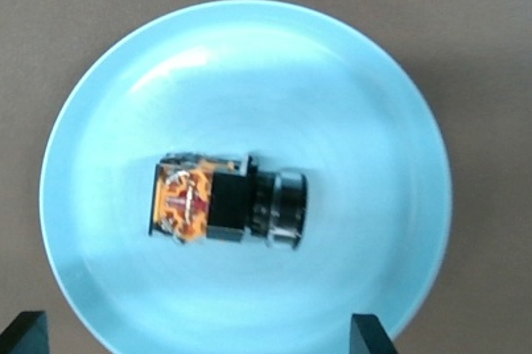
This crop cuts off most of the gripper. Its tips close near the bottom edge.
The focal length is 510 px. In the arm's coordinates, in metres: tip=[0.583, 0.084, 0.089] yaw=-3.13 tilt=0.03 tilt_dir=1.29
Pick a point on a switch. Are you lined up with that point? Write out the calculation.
Switch: at (227, 201)
Spot straight below the gripper: (211, 256)
Error right in the image ≈ 0.009 m
Error up in the image ≈ 0.034 m
Image right, in the arm's axes = (cos(yaw), sin(yaw)) = (cos(-3.13), sin(-3.13)) = (-1.000, -0.012)
Image up, in the arm's axes = (-sin(yaw), cos(yaw)) = (0.012, -1.000)
Move = error right · image right + error up · image up = 0.009 · (-1.000, -0.012) + 0.034 · (0.012, -1.000) = (-0.009, -0.034) m
New position = tip + move = (0.583, 0.084) + (-0.009, -0.034) = (0.574, 0.050) m
Length of the move = √((-0.009)² + (-0.034)²) = 0.035 m
Lined up (within 0.02 m)? 0.035 ≥ 0.02, so no
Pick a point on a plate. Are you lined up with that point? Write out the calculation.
Plate: at (333, 78)
Spot straight below the gripper: (211, 256)
Error right in the image ≈ 0.058 m
Error up in the image ≈ 0.084 m
Image right, in the arm's axes = (cos(yaw), sin(yaw)) = (cos(-3.13), sin(-3.13)) = (-1.000, -0.012)
Image up, in the arm's axes = (-sin(yaw), cos(yaw)) = (0.012, -1.000)
Move = error right · image right + error up · image up = 0.058 · (-1.000, -0.012) + 0.084 · (0.012, -1.000) = (-0.057, -0.085) m
New position = tip + move = (0.583, 0.084) + (-0.057, -0.085) = (0.526, -0.001) m
Length of the move = √((-0.057)² + (-0.085)²) = 0.102 m
Lined up (within 0.02 m)? 0.102 ≥ 0.02, so no
